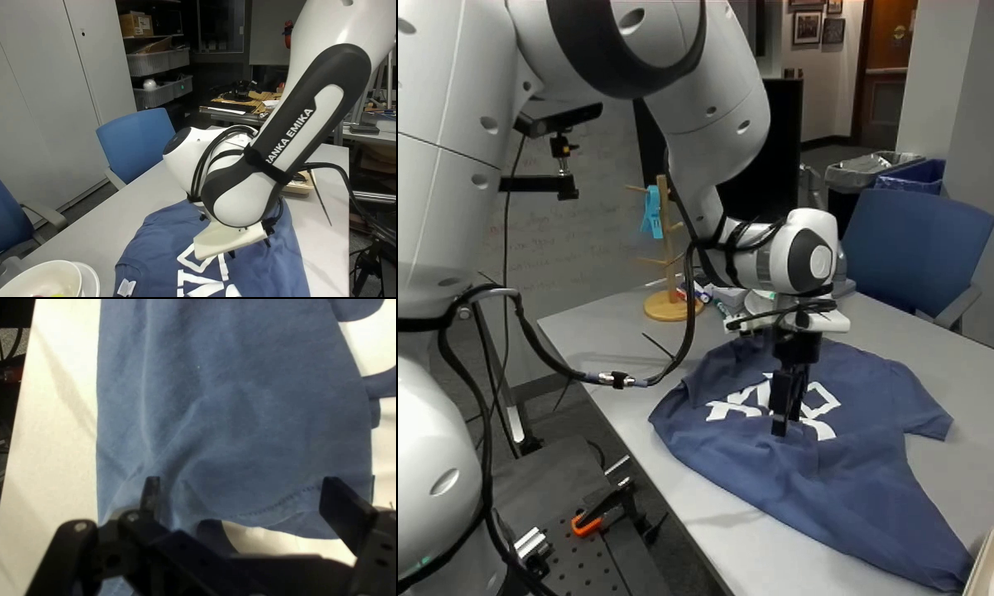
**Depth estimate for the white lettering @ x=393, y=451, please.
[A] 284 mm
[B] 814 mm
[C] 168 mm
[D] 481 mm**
C

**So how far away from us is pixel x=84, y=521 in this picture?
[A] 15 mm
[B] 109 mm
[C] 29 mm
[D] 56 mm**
B

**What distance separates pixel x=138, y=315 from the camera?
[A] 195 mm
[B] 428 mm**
A

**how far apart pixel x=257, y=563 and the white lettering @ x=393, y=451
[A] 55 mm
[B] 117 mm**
B

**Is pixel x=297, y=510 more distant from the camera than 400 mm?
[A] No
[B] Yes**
A

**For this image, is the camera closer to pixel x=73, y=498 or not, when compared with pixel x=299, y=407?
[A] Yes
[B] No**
B

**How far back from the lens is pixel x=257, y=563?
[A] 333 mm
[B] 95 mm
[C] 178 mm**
B

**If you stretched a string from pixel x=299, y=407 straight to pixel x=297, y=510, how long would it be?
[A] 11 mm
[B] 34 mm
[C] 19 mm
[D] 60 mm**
D

